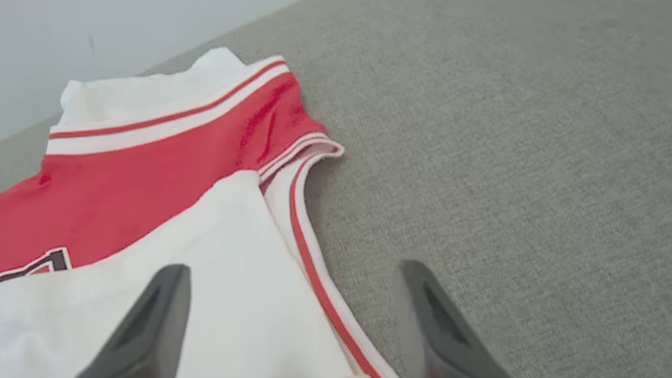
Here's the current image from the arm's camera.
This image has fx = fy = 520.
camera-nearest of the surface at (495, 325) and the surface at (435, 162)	the surface at (495, 325)
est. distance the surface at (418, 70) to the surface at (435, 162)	2.9 inches
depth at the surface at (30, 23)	22.1 inches
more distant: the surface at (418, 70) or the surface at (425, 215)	the surface at (418, 70)
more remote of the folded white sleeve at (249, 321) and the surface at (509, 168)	the surface at (509, 168)
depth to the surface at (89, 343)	7.8 inches
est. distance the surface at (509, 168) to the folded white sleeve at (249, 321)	4.7 inches
